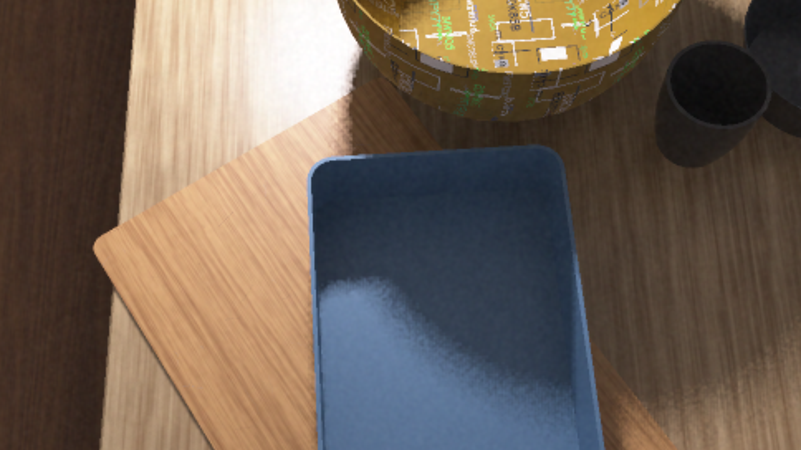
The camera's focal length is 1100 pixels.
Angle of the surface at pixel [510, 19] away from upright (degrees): 90
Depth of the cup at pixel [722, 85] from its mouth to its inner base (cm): 6.3
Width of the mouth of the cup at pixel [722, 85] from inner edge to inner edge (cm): 5.9
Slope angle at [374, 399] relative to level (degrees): 0
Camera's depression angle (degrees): 65
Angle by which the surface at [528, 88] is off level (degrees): 88
